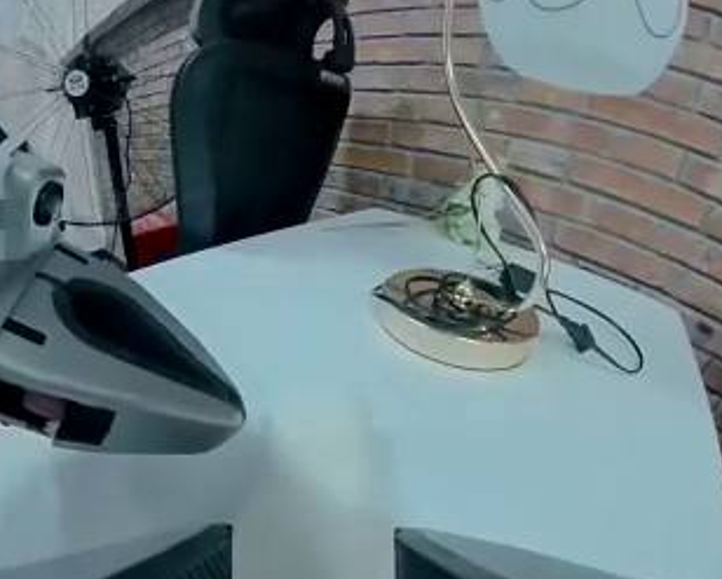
pixel column 263, row 486 ↔ the case near column 312, row 537 distance (mm) = 38
the case near column 312, row 537 distance to camera (mm) = 138
nearest pick (pixel column 481, row 284, pixel column 406, row 441) = pixel column 406, row 441
pixel column 404, row 509 vs pixel column 312, row 179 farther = pixel column 312, row 179
deeper of pixel column 263, row 486 and pixel column 202, row 41 = pixel column 202, row 41
